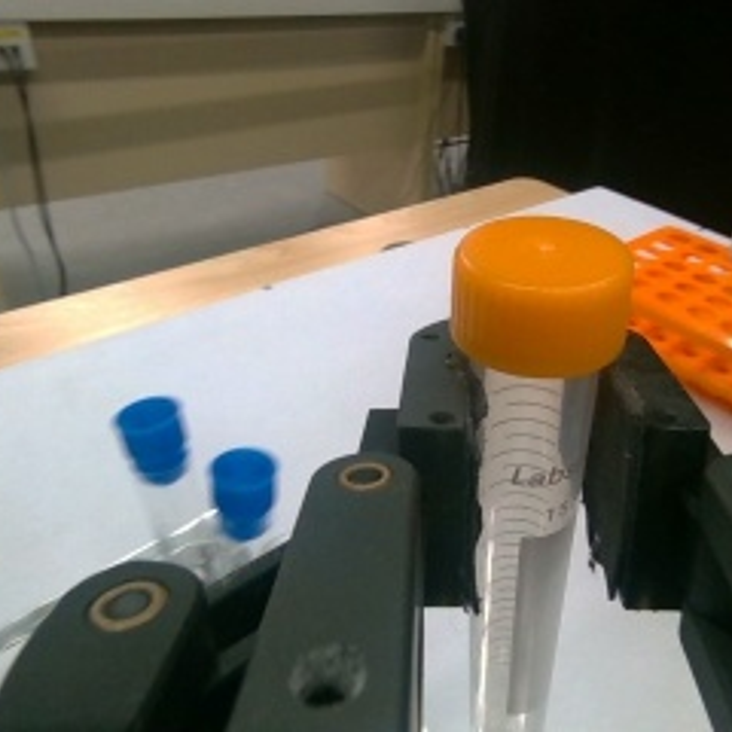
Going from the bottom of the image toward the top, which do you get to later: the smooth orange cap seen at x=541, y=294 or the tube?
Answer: the smooth orange cap
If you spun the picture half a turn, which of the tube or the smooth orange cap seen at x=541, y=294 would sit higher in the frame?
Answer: the tube
